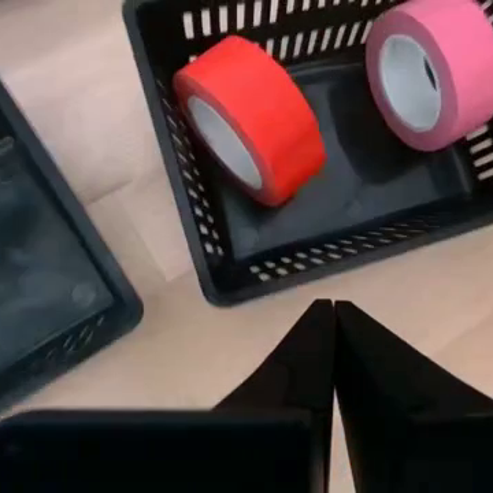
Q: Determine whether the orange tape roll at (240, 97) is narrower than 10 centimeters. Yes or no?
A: Yes
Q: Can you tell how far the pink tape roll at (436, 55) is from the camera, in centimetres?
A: 15.9 centimeters
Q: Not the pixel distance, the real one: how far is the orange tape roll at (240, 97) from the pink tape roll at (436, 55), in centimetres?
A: 7.2 centimeters
